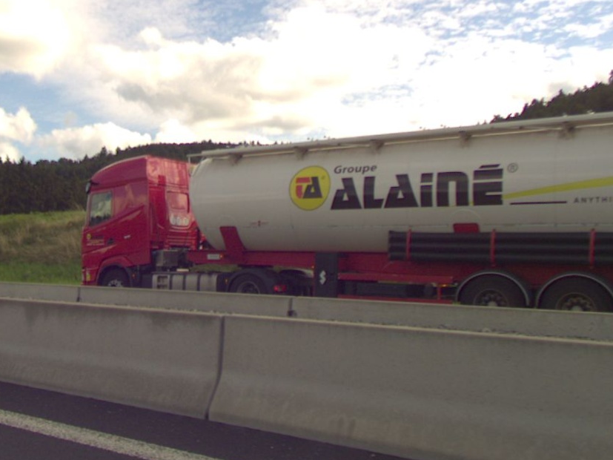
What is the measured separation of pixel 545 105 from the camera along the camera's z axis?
44.3 feet

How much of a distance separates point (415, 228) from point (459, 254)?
0.92 meters

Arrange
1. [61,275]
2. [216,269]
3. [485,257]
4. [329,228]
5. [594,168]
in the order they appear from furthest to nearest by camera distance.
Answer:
1. [61,275]
2. [216,269]
3. [329,228]
4. [485,257]
5. [594,168]

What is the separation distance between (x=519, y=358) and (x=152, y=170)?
1383 cm

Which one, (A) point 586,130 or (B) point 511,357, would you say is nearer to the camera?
(B) point 511,357

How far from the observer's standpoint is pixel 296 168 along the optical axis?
1591cm

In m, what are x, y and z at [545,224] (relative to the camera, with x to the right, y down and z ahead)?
(3.86, -0.09, 13.42)

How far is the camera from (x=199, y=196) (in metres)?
16.8

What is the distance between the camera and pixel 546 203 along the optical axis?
1345cm

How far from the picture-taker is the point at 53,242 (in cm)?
3598

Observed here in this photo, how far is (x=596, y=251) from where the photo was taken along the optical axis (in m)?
13.2

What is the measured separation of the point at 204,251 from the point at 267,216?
1.80 meters

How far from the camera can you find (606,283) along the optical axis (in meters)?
13.0

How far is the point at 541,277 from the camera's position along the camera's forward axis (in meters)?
14.0

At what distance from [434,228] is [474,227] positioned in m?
0.72

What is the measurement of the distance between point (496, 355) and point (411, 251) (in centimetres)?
1008

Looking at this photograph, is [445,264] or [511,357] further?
[445,264]

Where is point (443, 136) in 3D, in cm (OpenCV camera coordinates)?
(248, -170, 1470)

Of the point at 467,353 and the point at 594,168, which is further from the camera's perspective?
the point at 594,168

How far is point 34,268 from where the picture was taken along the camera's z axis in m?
33.9

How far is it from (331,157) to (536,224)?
4133 mm

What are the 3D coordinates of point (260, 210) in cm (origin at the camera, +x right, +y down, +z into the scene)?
(-110, -44, 1733)

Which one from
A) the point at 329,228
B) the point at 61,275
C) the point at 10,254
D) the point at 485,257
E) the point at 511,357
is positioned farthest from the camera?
the point at 10,254
